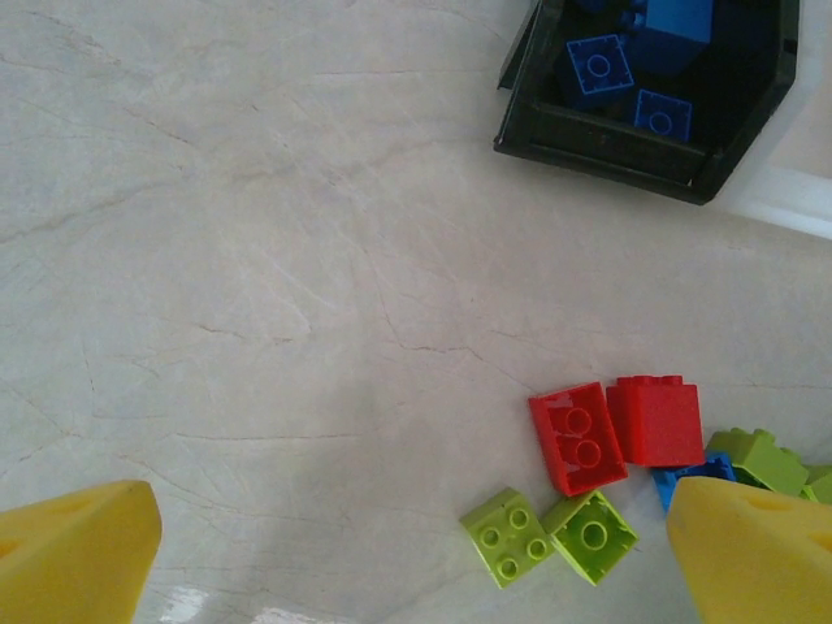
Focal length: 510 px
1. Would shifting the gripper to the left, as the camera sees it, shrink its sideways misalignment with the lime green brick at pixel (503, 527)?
no
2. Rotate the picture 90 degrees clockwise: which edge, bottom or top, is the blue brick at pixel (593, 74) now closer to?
bottom
